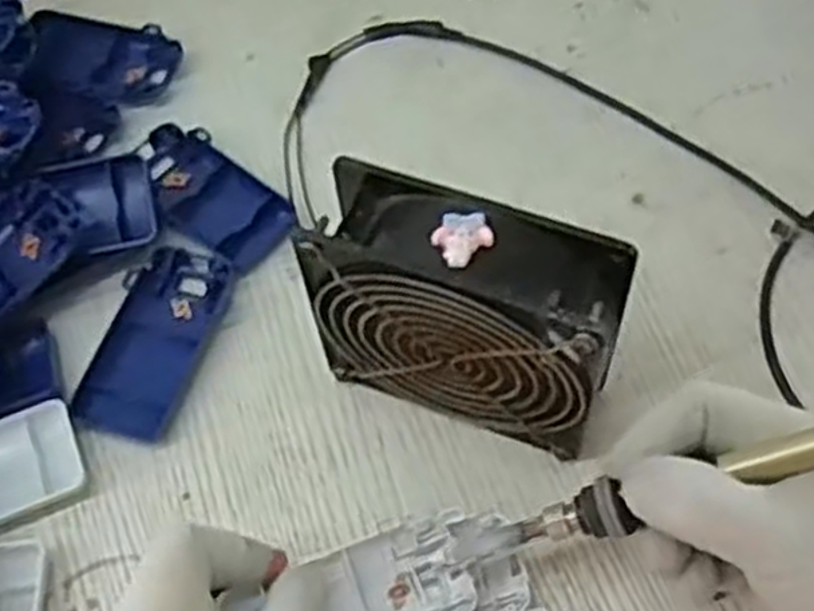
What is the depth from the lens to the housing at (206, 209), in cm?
49.6
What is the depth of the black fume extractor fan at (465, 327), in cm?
39.8
